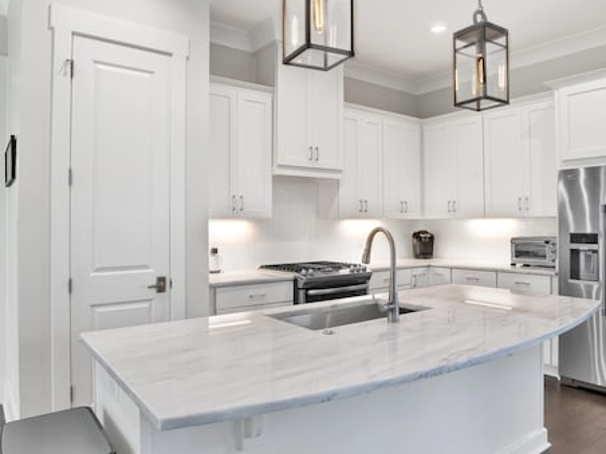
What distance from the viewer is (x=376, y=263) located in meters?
4.84

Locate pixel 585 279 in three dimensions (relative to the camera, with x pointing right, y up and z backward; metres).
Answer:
(2.21, -0.41, -3.67)

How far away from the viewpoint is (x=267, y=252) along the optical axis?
4.35 metres

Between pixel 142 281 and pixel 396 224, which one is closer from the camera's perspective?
pixel 142 281

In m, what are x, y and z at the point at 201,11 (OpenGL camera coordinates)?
(-0.69, 1.47, -3.22)

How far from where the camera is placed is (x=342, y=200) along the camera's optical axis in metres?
4.48

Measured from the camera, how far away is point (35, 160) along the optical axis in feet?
8.56

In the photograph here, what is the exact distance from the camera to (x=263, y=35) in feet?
13.2

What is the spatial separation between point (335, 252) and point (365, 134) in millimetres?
1224

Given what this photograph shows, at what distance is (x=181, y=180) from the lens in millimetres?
3078

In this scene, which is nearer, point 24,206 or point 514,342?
point 514,342

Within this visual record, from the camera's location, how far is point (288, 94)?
399cm

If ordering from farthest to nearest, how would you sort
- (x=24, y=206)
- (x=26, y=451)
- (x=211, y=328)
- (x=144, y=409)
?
(x=24, y=206)
(x=211, y=328)
(x=26, y=451)
(x=144, y=409)

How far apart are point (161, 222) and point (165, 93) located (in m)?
0.83

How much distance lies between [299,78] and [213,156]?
1064 mm

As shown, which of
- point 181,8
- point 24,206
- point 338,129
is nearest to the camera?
point 24,206

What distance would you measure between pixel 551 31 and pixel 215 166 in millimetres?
3146

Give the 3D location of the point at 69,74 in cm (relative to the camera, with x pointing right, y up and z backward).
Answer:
(-133, 87, -269)

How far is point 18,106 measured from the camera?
2659 mm

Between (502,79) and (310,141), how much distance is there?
7.18 feet

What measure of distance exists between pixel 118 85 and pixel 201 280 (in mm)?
1334

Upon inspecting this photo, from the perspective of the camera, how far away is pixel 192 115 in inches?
124

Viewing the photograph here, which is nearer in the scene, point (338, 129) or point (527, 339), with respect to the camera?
point (527, 339)
